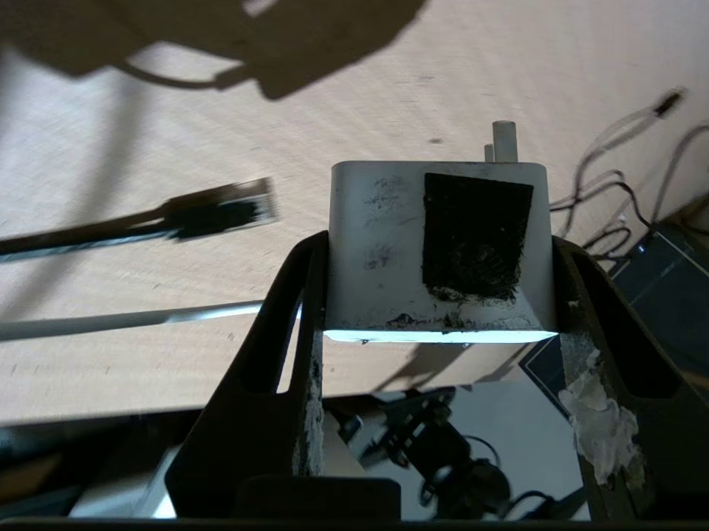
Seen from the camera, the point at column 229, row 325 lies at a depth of 26.3 centimetres.
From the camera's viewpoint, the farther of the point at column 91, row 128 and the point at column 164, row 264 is the point at column 164, row 264.
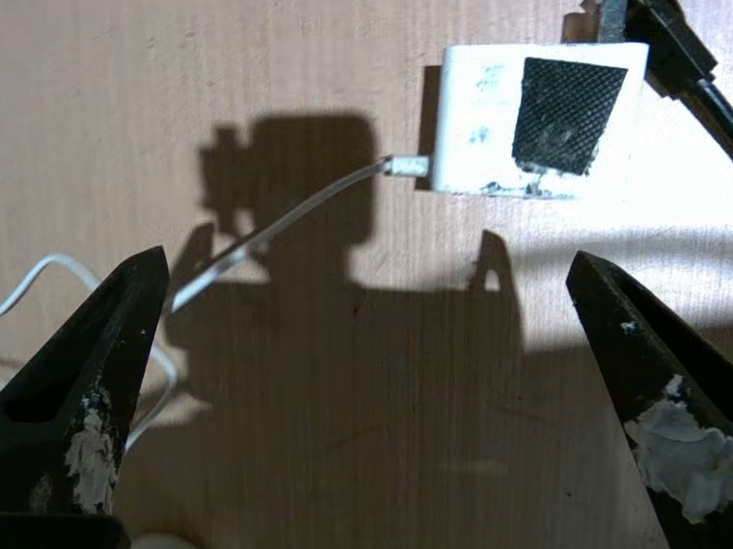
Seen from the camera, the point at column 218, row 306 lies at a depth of 21.2 centimetres.
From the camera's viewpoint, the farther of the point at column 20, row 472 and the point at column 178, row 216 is the point at column 178, row 216.
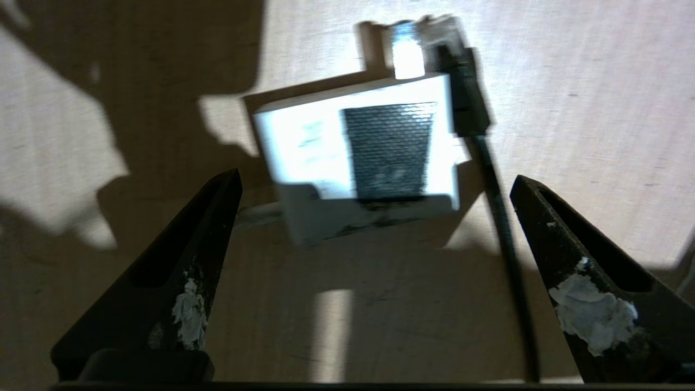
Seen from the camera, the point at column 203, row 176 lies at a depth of 12.9 centimetres.
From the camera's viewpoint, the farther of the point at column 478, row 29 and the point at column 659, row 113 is the point at column 659, row 113.
